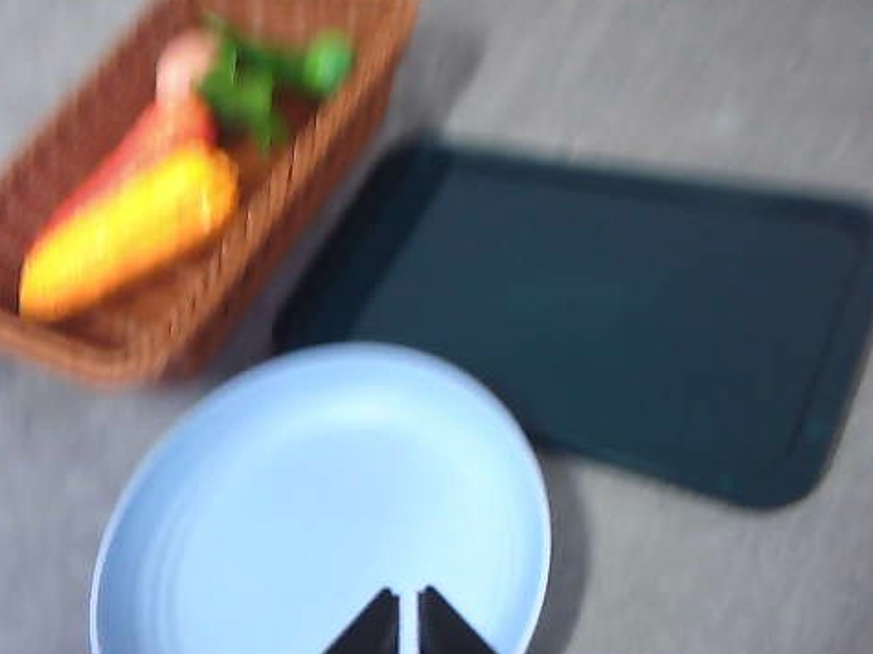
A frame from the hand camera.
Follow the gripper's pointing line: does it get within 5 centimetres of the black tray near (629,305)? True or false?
False.

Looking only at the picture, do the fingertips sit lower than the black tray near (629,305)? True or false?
True.

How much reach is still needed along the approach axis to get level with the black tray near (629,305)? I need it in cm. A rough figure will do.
26 centimetres.

